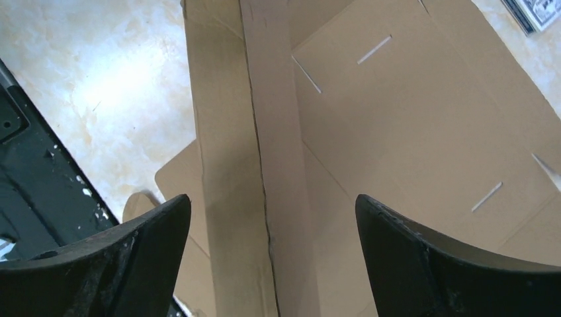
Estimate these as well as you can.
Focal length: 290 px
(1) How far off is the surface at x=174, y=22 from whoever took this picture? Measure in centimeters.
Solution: 34 cm
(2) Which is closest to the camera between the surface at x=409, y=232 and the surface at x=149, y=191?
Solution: The surface at x=409, y=232
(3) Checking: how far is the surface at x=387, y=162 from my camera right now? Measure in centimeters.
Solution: 37 cm
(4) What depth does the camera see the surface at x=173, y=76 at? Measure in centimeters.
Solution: 34 cm
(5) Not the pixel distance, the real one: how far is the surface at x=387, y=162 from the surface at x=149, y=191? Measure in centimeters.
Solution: 30 cm
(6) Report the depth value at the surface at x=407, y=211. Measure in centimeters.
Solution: 38 cm
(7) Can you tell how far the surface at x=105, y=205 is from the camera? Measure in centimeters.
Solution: 34 cm
